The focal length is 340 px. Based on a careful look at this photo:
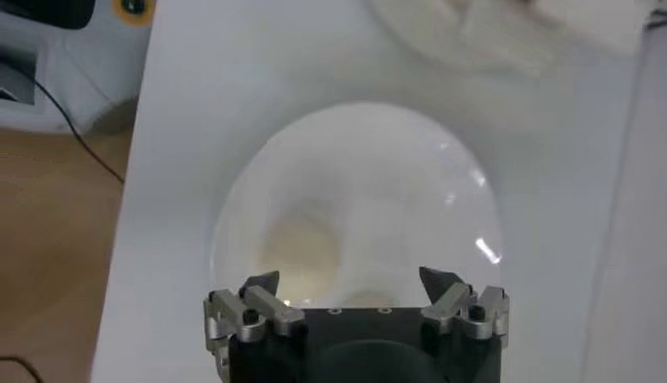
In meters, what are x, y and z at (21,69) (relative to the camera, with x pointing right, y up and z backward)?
(-0.646, 0.264, -0.699)

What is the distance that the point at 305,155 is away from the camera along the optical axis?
33.0cm

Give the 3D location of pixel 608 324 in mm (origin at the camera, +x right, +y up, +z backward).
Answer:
(362, -168, -452)

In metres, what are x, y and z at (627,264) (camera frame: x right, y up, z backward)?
(0.380, -0.087, -0.443)

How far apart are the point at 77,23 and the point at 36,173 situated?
0.426 m

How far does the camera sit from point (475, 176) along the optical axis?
37.1cm

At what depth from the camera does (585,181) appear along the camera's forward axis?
448mm

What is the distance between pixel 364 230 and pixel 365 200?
0.105ft

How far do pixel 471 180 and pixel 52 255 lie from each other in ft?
3.512

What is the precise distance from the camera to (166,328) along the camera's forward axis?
0.318 meters

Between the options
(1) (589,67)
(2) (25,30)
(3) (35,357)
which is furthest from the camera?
(3) (35,357)

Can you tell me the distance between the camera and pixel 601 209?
18.08 inches

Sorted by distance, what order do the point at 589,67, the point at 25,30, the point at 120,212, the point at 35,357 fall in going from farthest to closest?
the point at 35,357 > the point at 25,30 > the point at 589,67 > the point at 120,212

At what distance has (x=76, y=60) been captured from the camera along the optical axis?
0.724 metres

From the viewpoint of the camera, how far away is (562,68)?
0.428 meters

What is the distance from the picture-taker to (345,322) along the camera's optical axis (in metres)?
0.157

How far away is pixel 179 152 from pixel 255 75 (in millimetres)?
102

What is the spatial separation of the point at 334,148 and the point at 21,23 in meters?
0.777

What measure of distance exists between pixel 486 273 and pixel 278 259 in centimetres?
23.4

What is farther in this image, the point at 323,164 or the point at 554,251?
the point at 554,251

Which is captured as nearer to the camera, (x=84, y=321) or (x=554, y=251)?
(x=554, y=251)

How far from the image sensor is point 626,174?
0.460 m

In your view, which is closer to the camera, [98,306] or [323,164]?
[323,164]
